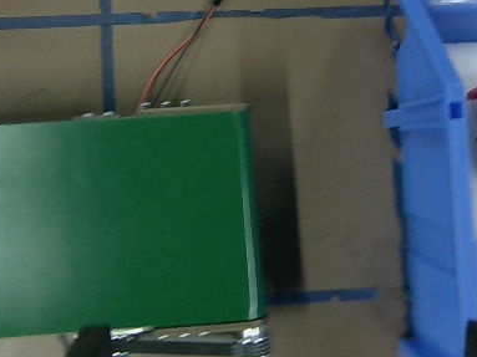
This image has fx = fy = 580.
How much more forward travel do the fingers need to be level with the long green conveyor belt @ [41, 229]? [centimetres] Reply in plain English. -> Ignoring sideways offset, the long green conveyor belt @ [41, 229] is ahead of the fingertips along the gripper's axis by 24.1 centimetres.
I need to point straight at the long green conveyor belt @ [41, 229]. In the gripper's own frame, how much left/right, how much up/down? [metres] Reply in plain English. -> To line the gripper up with the long green conveyor belt @ [41, 229] in its own frame, it should move 0.153 metres to the left and 0.040 metres down.
